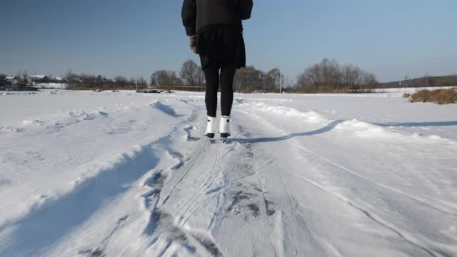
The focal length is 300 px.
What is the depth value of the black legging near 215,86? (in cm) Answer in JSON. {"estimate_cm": 375.7}
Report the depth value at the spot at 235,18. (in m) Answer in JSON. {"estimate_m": 3.655}
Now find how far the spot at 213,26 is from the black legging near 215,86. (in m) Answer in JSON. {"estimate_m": 0.723}
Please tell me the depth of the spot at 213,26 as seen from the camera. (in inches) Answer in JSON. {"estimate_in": 143.3}
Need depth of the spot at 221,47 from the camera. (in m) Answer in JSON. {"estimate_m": 3.669}
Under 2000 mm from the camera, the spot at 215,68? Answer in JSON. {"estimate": false}
